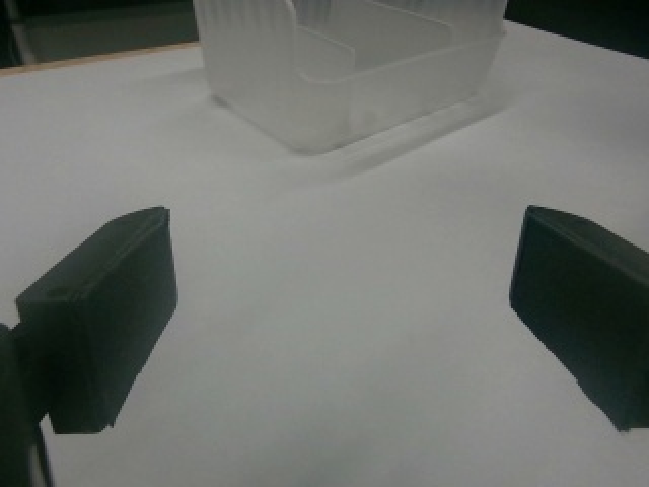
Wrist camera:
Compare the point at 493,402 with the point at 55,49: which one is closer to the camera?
It looks like the point at 493,402 is nearer.
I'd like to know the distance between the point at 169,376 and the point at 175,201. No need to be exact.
About 11 cm apart.
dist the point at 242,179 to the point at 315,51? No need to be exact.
They're about 10 cm apart.
